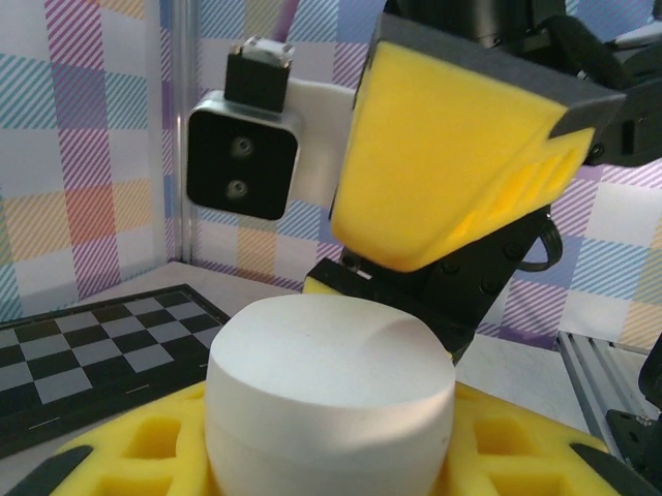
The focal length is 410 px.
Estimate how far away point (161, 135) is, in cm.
77.9
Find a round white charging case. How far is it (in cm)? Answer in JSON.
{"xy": [329, 392], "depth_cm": 5.1}
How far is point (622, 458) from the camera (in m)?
0.409
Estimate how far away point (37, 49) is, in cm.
53.1
